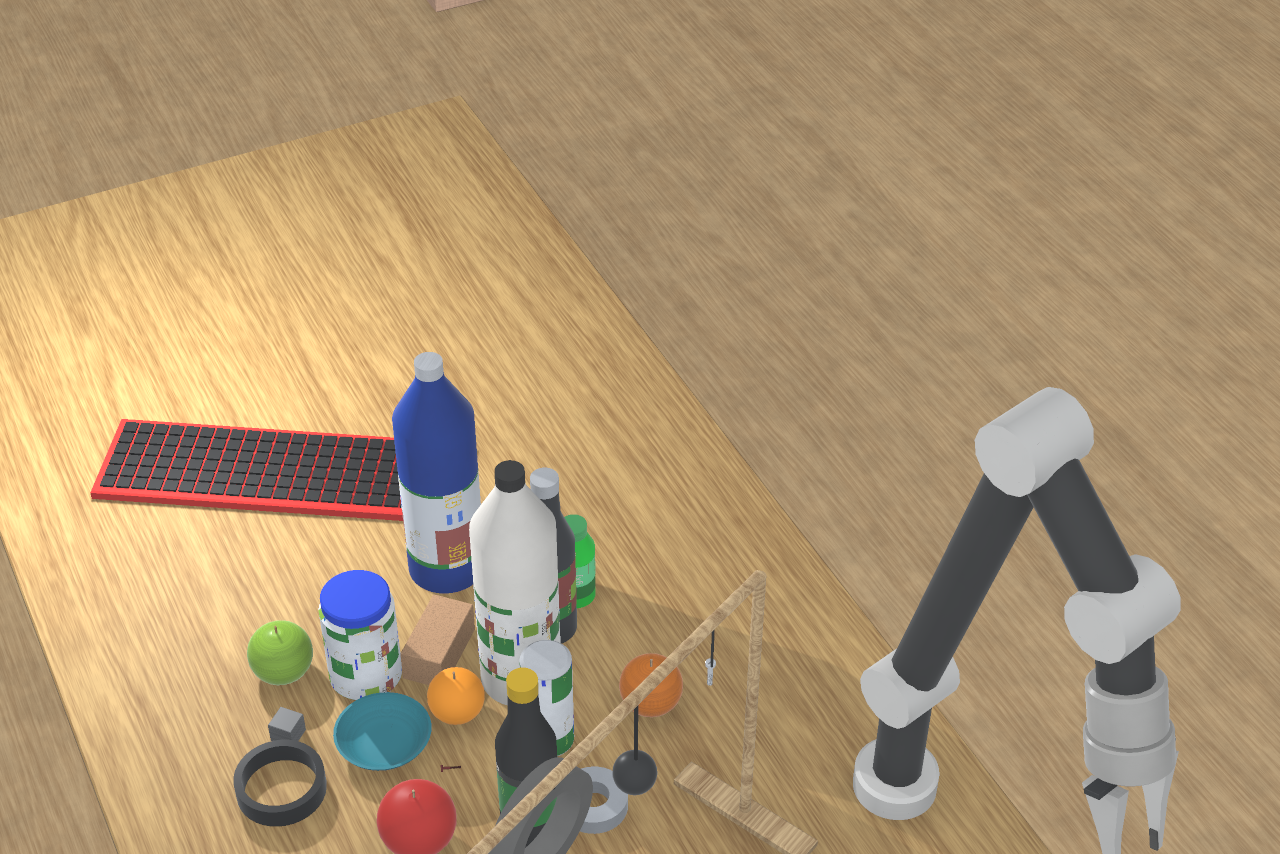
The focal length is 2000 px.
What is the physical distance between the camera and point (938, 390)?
12.092 feet

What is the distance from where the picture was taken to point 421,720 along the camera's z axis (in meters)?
2.12

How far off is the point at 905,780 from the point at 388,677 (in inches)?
21.97

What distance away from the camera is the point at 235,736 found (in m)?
2.12

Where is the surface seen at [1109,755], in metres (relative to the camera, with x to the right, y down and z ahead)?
(0.402, 0.281, 1.711)

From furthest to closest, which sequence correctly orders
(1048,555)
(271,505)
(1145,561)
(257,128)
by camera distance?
(257,128)
(1048,555)
(271,505)
(1145,561)

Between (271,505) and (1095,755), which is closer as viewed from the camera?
(1095,755)

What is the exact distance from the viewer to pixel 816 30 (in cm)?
459.2

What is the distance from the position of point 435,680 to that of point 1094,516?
780 millimetres

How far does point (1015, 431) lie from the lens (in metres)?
1.60

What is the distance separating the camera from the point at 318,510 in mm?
2354

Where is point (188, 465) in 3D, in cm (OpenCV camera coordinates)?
(-54.1, 4.6, 239.9)

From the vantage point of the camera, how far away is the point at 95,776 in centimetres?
208.2

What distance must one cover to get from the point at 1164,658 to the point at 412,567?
4.810ft

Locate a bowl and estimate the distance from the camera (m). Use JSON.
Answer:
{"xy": [382, 731], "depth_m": 2.121}

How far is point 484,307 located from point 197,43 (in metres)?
2.18

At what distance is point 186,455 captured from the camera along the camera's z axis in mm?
2411

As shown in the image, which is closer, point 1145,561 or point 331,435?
point 1145,561
